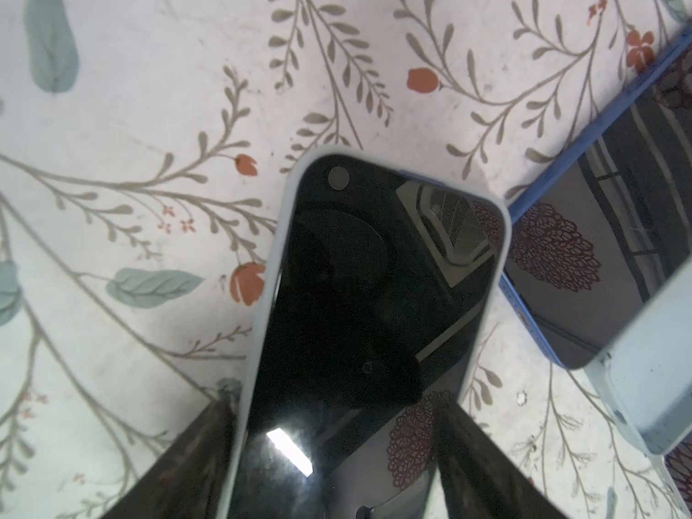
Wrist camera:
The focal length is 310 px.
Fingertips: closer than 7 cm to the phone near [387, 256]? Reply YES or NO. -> YES
